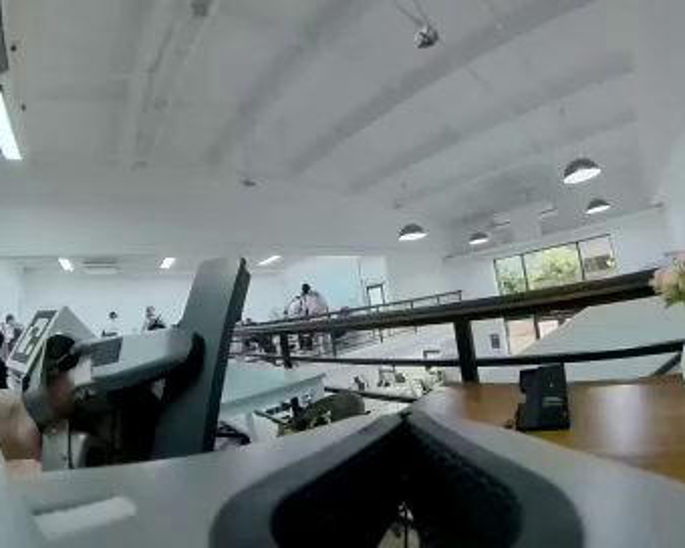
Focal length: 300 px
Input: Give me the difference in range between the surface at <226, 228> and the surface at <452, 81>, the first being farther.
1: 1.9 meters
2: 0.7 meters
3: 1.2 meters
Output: 1
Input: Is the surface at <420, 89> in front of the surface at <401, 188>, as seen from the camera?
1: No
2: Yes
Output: 2
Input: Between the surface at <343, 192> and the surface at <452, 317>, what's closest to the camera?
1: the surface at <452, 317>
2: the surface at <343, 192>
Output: 1
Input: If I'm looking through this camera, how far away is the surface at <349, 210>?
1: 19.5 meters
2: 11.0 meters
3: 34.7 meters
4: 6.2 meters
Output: 4
